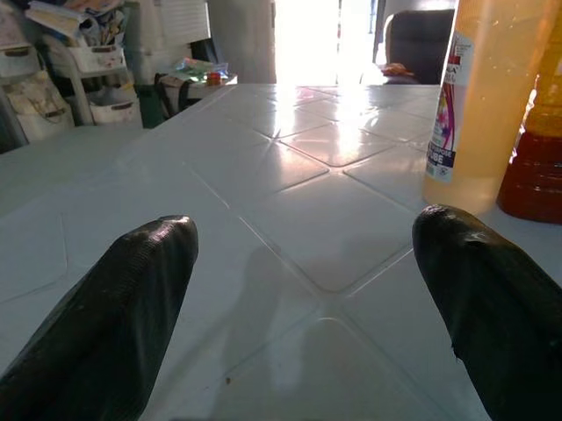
- distance camera to the surface at column 452, row 298: 0.080 m
- shallower of the surface at column 180, row 239 and the surface at column 348, row 284: The surface at column 180, row 239
- depth reading for the surface at column 308, row 191: 0.299 m
- depth reading for the surface at column 331, row 185: 0.309 m
- the surface at column 459, row 152 camera distance: 0.254 m
- camera depth of the surface at column 493, row 362: 0.067 m
